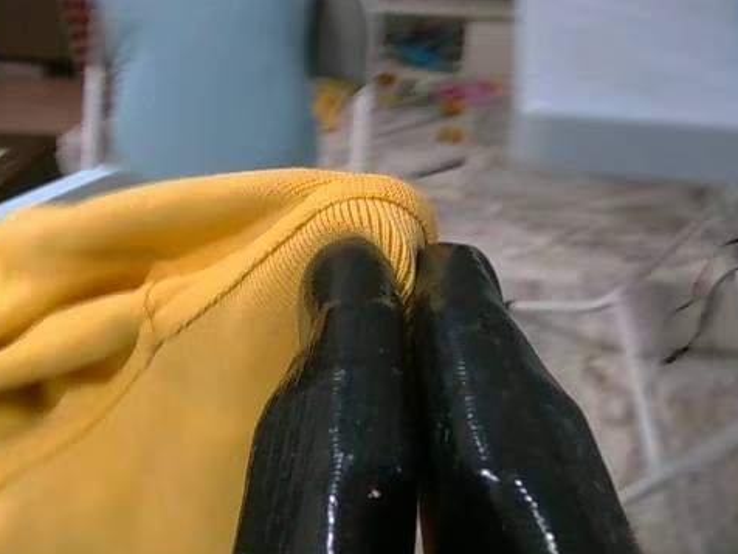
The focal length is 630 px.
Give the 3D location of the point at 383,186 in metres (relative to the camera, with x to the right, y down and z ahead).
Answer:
(0.002, -0.015, 0.105)

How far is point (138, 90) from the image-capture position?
2.812 ft

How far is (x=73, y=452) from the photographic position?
0.467 feet

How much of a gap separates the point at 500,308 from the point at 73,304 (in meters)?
0.121

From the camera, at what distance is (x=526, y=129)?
17.06 inches

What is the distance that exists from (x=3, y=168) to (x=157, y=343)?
1034 mm

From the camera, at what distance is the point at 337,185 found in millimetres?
108

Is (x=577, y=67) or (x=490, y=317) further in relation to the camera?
(x=577, y=67)

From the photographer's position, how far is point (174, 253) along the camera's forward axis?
0.459ft

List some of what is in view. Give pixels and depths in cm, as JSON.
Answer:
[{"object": "yellow garment", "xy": [90, 337], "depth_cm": 14.7}]

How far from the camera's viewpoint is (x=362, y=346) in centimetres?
6.9

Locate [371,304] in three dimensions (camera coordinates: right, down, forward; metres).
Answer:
(0.000, 0.003, 0.076)

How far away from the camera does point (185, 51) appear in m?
0.834

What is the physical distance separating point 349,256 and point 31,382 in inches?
4.49

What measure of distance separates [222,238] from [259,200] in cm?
1.5

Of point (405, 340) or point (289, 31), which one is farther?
point (289, 31)

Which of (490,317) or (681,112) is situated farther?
(681,112)

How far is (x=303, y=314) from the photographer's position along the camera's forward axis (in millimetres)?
87
